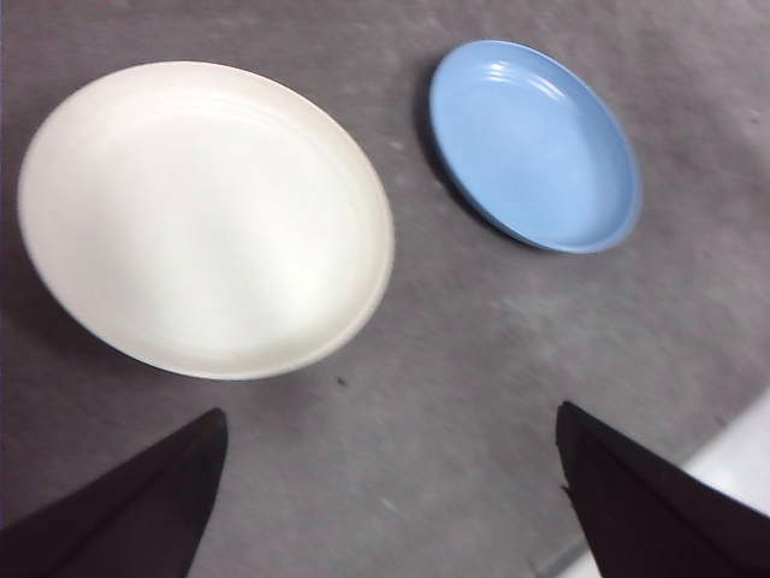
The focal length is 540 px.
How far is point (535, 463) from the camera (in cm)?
36.2
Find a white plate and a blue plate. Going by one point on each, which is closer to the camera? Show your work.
White plate: at (205, 217), depth ≈ 33.3 cm
Blue plate: at (534, 143), depth ≈ 47.9 cm
Compare the depths: 33.3 < 47.9
Closer: white plate
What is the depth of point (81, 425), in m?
0.269
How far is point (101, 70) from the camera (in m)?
0.345
